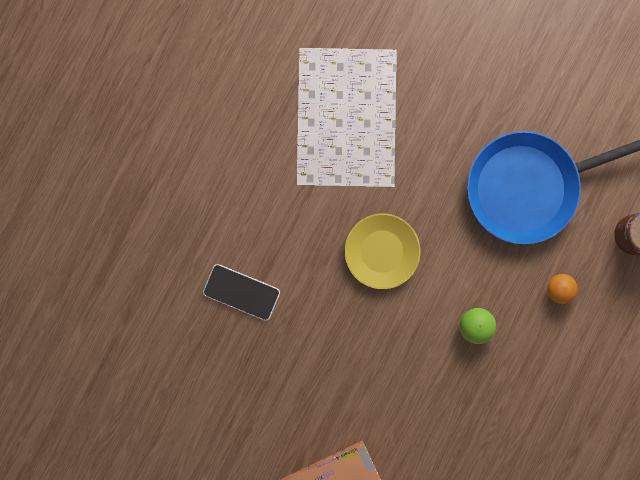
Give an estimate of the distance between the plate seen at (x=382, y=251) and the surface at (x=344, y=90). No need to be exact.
0.4 meters.

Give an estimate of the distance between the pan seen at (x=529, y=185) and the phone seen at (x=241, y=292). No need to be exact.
0.7 meters.

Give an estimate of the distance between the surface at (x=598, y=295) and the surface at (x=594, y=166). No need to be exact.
0.3 meters.

